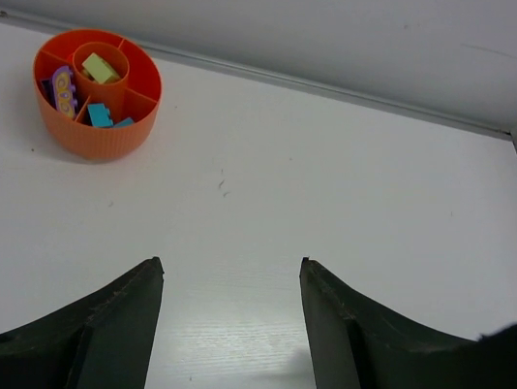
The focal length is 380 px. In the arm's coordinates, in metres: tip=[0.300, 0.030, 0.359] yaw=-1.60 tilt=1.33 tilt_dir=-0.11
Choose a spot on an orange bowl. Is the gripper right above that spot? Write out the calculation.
Orange bowl: at (134, 95)
Going straight down, the gripper lands at: (141, 358)
Offset right in the image ≈ -0.053 m
Offset up in the image ≈ 0.297 m
Image right, in the arm's axes = (cos(yaw), sin(yaw)) = (cos(-1.60), sin(-1.60)) = (-0.029, -1.000)
Image up, in the arm's axes = (-sin(yaw), cos(yaw)) = (1.000, -0.029)
Move = offset right * image right + offset up * image up = -0.053 * (-0.029, -1.000) + 0.297 * (1.000, -0.029) = (0.299, 0.044) m
Target = tip + move = (0.300, 0.030) + (0.299, 0.044) = (0.599, 0.074) m
Distance to move = sqrt(0.299^2 + 0.044^2) = 0.302 m
Lined up (within 0.02 m)? 0.302 >= 0.02, so no
